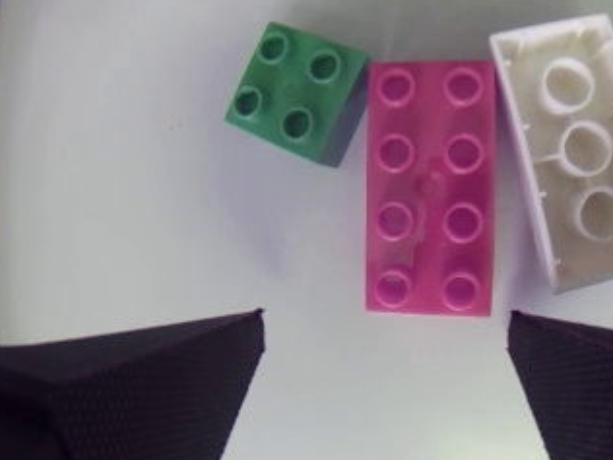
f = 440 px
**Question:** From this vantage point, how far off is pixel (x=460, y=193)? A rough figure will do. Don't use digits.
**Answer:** ninety-seven millimetres

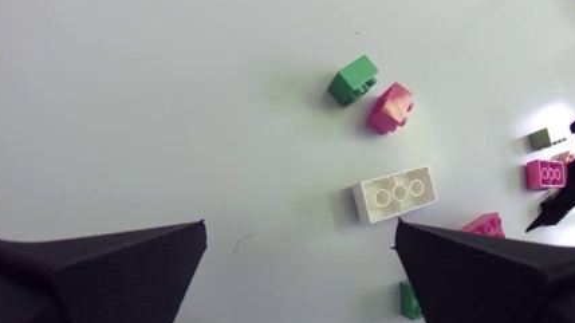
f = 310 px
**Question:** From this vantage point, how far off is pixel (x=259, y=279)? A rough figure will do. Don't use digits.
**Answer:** two hundred thirteen millimetres

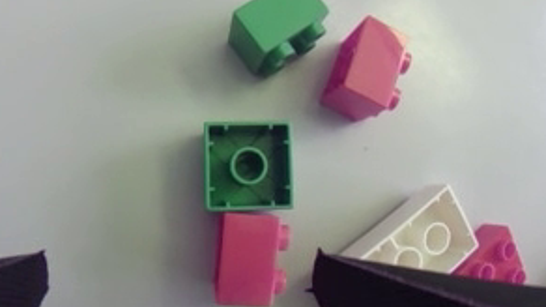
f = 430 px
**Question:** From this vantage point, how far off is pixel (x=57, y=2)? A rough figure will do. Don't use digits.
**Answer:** one hundred sixty-three millimetres

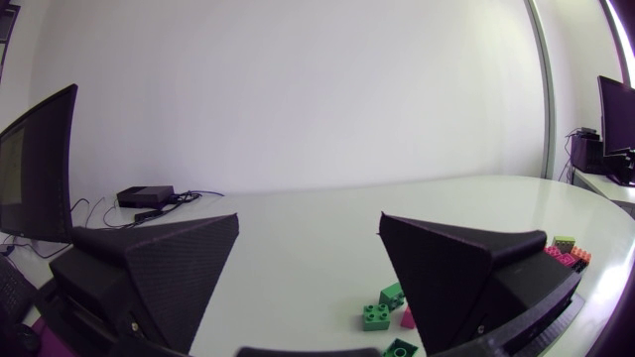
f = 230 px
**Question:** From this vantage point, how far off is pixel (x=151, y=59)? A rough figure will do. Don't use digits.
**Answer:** six hundred eighty-one millimetres

